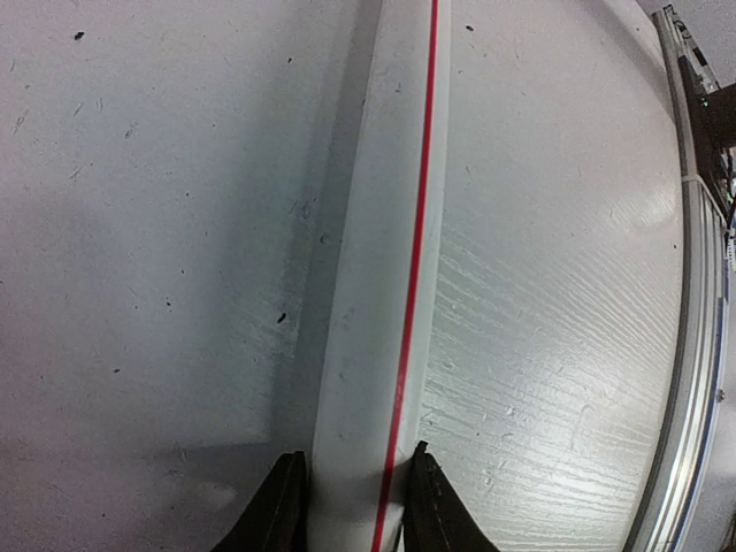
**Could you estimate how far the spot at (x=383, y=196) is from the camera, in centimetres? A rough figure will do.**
10 centimetres

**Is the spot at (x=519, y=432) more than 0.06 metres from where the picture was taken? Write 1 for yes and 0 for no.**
1

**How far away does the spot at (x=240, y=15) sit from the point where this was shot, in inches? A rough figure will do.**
4 inches

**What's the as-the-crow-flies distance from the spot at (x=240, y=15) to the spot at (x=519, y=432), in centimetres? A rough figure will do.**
18 centimetres

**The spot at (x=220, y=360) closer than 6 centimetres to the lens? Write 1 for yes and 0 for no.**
0

